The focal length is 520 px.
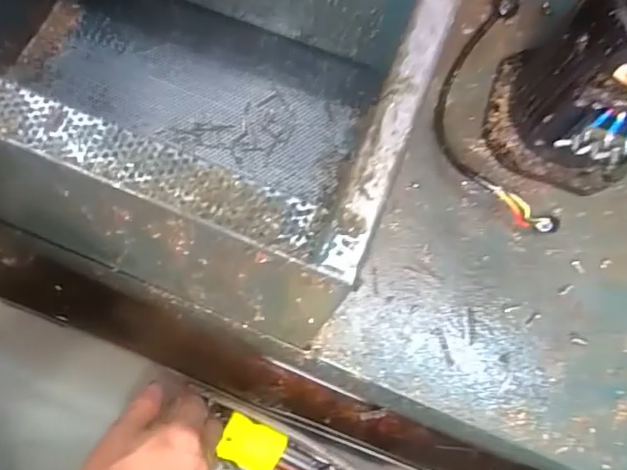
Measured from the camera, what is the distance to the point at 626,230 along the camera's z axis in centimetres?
43.9

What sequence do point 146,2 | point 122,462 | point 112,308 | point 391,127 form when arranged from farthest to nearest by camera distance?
point 112,308 → point 146,2 → point 122,462 → point 391,127

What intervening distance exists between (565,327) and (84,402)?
49.9cm

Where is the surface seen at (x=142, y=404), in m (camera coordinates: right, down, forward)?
(-0.128, 0.126, 0.384)

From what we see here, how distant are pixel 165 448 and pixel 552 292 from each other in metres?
0.31

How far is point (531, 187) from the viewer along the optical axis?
1.453 ft

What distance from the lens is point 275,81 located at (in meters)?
0.48

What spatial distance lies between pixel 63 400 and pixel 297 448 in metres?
0.27

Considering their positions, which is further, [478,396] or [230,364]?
[230,364]

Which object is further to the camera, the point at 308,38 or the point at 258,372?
the point at 258,372

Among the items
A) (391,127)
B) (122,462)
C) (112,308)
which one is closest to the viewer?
(391,127)

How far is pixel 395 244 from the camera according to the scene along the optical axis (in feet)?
1.38

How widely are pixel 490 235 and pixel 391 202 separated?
0.276 feet

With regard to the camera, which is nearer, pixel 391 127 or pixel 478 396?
pixel 391 127

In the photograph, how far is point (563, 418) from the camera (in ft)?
1.28

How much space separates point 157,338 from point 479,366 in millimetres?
372

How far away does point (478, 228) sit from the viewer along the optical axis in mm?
427

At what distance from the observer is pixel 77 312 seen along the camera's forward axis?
59.5 cm

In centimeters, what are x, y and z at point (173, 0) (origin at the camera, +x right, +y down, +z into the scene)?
(-13.5, -22.5, 48.4)

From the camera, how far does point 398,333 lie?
1.306ft

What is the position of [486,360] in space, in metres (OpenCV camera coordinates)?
(0.129, 0.093, 0.395)

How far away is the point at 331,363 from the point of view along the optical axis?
391mm

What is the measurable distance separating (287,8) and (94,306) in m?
0.40
